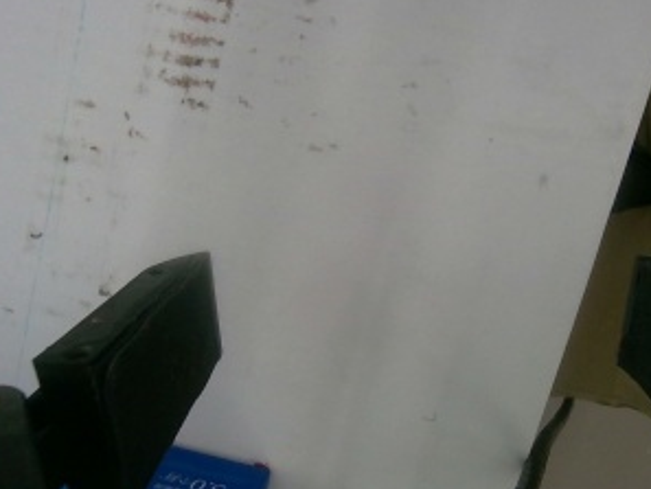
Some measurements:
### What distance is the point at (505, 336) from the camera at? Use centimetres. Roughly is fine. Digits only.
26

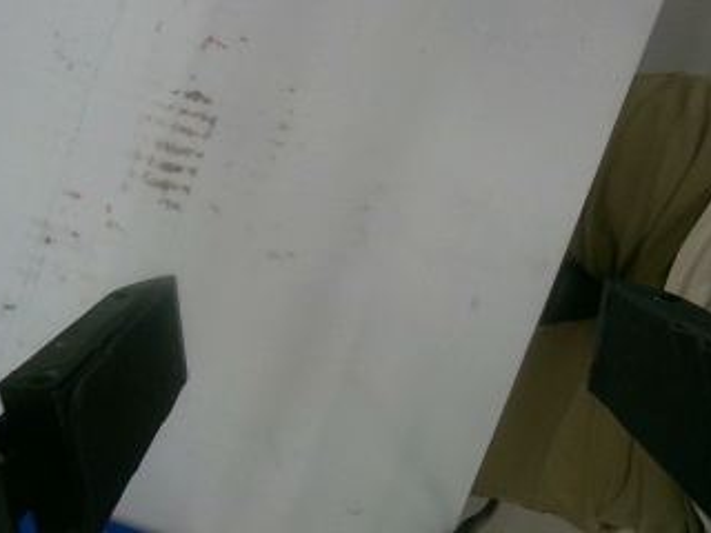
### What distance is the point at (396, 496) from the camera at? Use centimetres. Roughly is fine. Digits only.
30

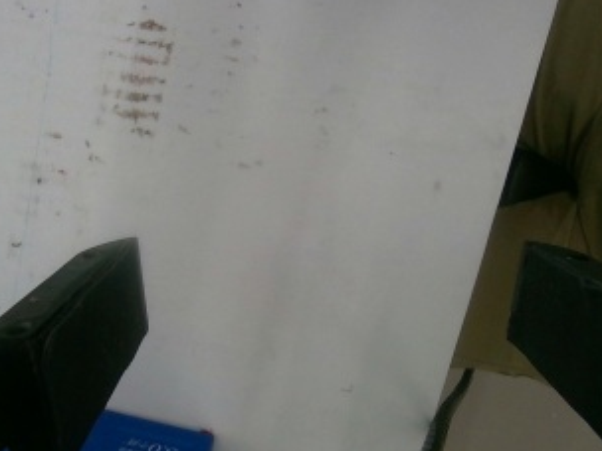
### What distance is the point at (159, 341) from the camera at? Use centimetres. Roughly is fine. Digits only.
29

